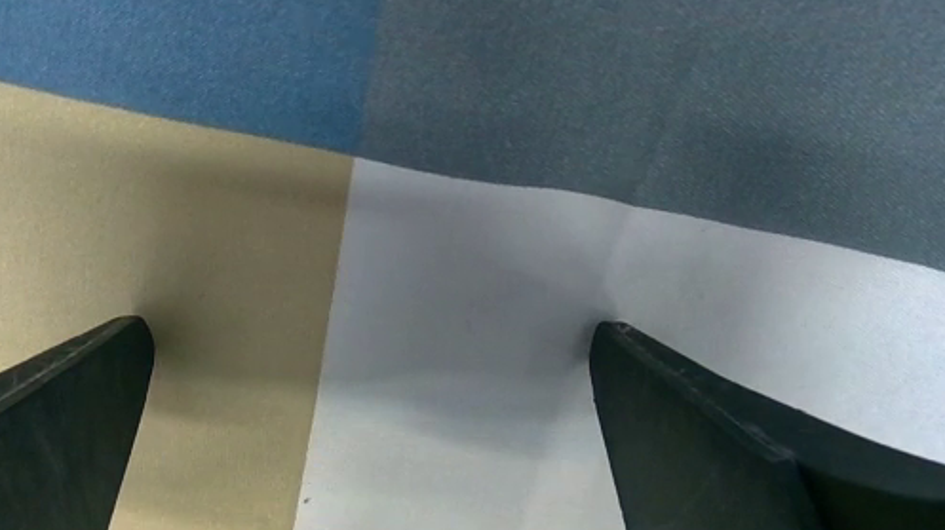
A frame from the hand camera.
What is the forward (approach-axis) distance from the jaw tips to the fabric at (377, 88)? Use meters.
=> ~0.020 meters
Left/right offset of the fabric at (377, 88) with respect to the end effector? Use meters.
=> Right by 0.002 meters
